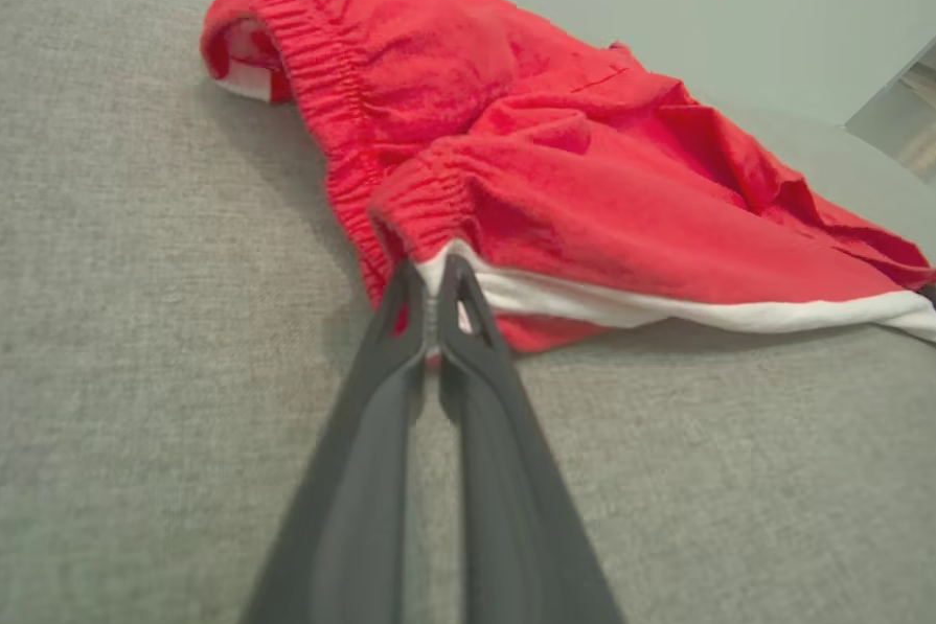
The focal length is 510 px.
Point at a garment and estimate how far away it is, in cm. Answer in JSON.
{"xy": [529, 157], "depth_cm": 12.8}
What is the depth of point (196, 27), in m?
0.20
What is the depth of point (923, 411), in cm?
19.4
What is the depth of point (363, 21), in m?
0.14
